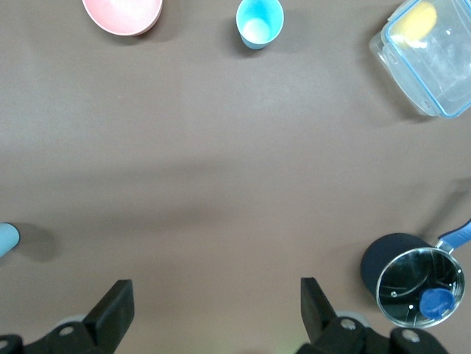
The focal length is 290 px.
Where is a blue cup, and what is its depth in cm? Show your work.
Location: (259, 18)
Edge pixels: (237, 24), (282, 24)
Span in the image = 282 - 237 = 45 px
Physical span ≈ 8.0 cm
Depth = focal length * physical span / span in the image = 290 * 8.0 / 45 = 51.6 cm
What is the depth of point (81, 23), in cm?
53.1
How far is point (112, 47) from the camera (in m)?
0.539
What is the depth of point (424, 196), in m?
0.599
